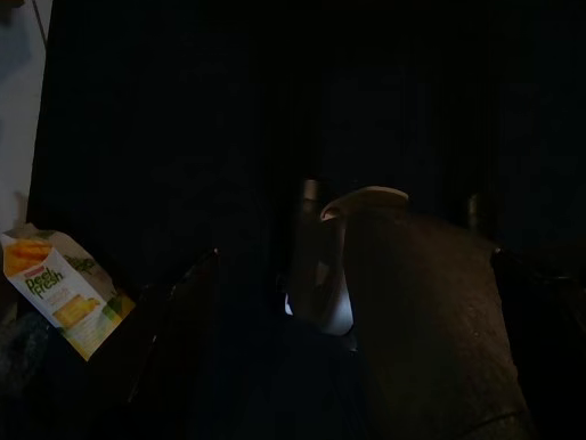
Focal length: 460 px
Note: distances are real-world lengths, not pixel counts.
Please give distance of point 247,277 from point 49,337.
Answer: 10.1 inches
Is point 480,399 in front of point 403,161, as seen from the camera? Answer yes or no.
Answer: yes
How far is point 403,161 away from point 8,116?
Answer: 20.2 inches
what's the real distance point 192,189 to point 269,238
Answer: 4.8 inches
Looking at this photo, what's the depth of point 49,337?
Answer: 23.5 inches
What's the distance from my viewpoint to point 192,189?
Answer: 24.1 inches
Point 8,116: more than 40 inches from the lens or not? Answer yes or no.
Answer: no
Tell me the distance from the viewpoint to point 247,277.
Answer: 24.9 inches
